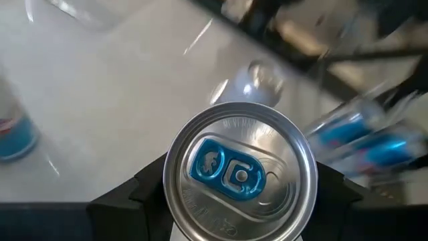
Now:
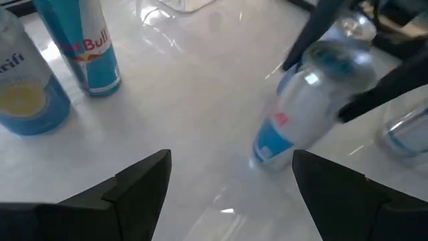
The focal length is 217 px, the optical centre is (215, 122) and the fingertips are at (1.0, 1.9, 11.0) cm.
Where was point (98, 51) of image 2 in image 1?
[9, 125]
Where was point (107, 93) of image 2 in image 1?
[21, 156]
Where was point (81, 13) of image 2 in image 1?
out of view
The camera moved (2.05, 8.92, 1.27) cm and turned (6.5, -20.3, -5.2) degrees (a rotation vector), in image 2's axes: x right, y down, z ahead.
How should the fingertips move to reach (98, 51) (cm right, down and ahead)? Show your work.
Match in image 1: (9, 125)
Lens distortion: small
Corrected for the turn = (9, 125) rotated by (-6.5, 20.3, 5.2) degrees = (121, 135)
Parallax in y = 135 - 51 = 84 px
Pixels from centre = 135 - 122 = 13 px
Depth = (focal length · move down - pixels from centre · move ahead) / parallax = (217 · 8.92 - 13 · 1.27) / 84 = (1935.64 - 16.51) / 84 = 1919.13 / 84 = 22.8 cm
Right of the camera ≈ -12.4 cm
Down from the camera ≈ -7.6 cm
Offset = (right, down, depth) - fingertips = (-12.4, -7.6, 22.8) - (1.0, 1.9, 11.0) = (-13.4, -9.5, 11.8) cm
Between the fingers? no
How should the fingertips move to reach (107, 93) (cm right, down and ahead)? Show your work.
Match in image 1: (21, 156)
Lens distortion: small
Corrected for the turn = (21, 156) rotated by (-6.5, 20.3, 5.2) degrees = (125, 161)
Parallax in y = 161 - 93 = 68 px
Pixels from centre = 161 - 122 = 39 px
Depth = (focal length · move down - pixels from centre · move ahead) / parallax = (217 · 8.92 - 39 · 1.27) / 68 = (1935.64 - 49.53) / 68 = 1886.11 / 68 = 27.7 cm
Right of the camera ≈ -13.9 cm
Down from the camera ≈ -3.7 cm
Offset = (right, down, depth) - fingertips = (-13.9, -3.7, 27.7) - (1.0, 1.9, 11.0) = (-14.9, -5.6, 16.7) cm
Between the fingers? no
